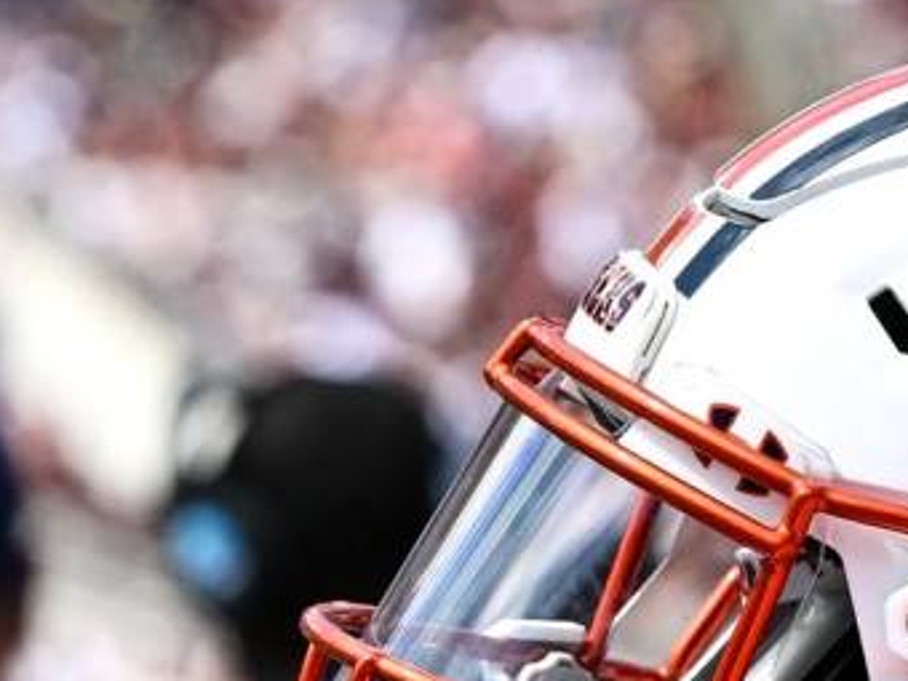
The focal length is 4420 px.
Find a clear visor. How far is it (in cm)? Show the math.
Position in the image: (591, 604)
Edges: (393, 583), (847, 636)
Apparent size = √((847 − 393)² + (636 − 583)²) = 457 px
Actual size ≈ 11.8 cm
Depth = focal length × actual size ÷ apparent size = 4420 × 11.8 ÷ 457 = 114.1 cm
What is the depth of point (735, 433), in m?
1.08
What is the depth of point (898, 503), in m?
1.07
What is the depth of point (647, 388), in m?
1.11
